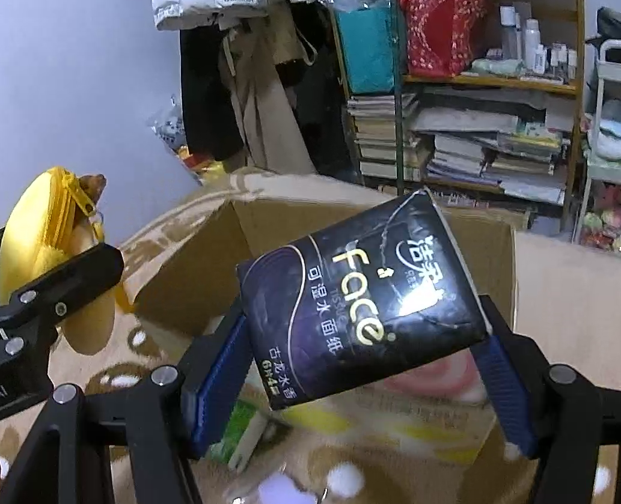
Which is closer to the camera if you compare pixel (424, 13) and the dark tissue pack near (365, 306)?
the dark tissue pack near (365, 306)
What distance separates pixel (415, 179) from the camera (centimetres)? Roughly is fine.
approx. 110 centimetres
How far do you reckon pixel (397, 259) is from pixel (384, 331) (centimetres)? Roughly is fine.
approx. 2 centimetres
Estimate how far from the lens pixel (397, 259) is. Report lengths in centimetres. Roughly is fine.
approx. 10 centimetres
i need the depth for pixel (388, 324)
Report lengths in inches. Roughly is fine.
approx. 4 inches
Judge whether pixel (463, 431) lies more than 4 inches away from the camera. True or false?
true
